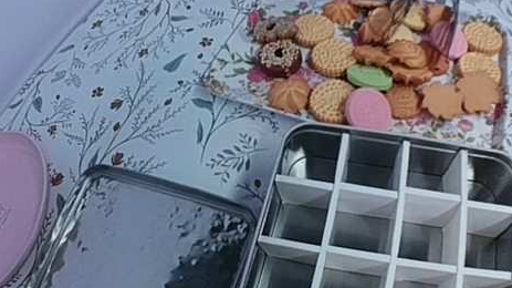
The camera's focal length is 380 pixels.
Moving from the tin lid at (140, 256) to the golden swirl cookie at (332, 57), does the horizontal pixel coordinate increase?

Yes

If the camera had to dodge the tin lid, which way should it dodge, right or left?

Right

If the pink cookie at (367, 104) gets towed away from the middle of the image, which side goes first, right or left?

Right

